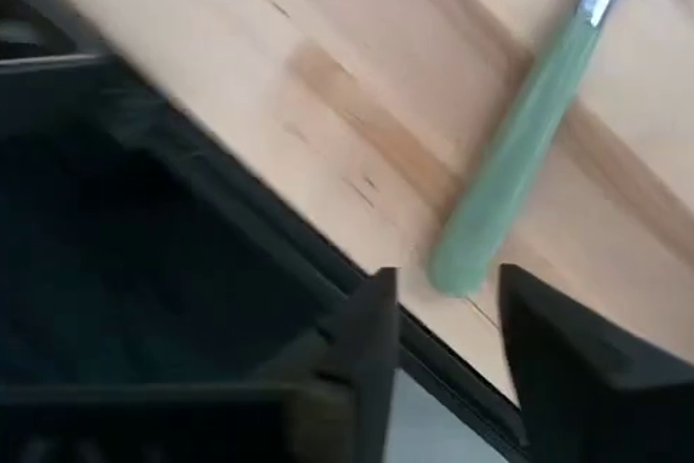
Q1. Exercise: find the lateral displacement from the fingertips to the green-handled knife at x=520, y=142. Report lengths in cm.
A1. 2.6 centimetres right

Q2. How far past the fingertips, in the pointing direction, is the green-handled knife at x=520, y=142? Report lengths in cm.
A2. 4.9 centimetres

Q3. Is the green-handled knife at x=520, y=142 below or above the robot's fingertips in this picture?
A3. above

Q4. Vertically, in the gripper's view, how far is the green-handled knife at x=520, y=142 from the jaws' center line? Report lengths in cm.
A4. 2.3 centimetres up

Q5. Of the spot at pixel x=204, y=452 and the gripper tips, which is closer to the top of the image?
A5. the gripper tips

